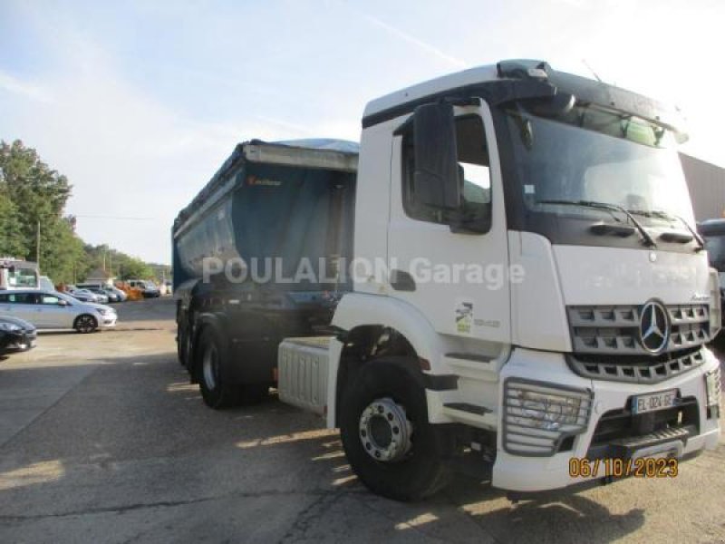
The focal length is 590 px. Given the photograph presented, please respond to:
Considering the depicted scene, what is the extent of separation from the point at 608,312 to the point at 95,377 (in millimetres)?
9525

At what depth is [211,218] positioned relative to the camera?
8430 millimetres

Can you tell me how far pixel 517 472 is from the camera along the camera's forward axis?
322 cm

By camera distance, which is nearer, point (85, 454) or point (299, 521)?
point (299, 521)

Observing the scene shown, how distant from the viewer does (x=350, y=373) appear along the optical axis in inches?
185

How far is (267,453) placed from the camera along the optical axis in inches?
224

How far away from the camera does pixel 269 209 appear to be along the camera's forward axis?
6.66m

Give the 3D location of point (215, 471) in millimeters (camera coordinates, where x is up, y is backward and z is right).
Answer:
(-1721, -5121, -1269)

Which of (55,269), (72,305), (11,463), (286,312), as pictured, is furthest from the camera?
(55,269)

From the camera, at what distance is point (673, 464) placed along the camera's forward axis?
3.60 meters

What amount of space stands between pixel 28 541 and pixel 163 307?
38014 mm

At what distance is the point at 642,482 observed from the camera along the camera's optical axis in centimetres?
470

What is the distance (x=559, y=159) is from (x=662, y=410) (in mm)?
1623

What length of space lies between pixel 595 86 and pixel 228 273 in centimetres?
494

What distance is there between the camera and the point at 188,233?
1112 cm

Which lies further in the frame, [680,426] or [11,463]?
[11,463]

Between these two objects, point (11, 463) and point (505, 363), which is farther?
point (11, 463)

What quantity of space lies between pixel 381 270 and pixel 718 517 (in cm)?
285

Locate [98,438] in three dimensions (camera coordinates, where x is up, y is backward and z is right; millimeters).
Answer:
(-1747, -6246, -2776)

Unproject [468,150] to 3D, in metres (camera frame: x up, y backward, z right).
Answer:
(0.75, -3.69, 0.65)

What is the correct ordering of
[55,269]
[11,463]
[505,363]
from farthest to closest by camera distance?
[55,269], [11,463], [505,363]

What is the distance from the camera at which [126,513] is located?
4184mm

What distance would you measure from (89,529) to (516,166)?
3.59 metres
